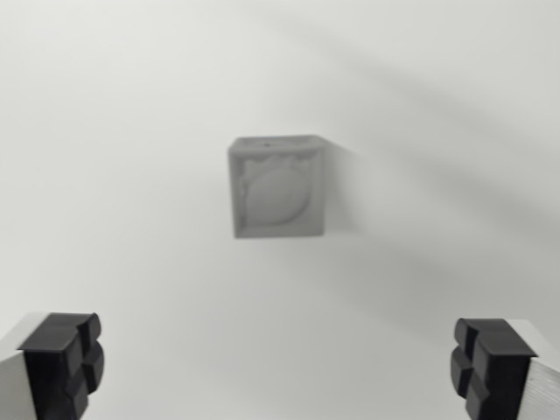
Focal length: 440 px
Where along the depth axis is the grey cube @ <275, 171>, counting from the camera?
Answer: Depth: 24.5 centimetres.
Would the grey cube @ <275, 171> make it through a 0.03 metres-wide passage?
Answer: no
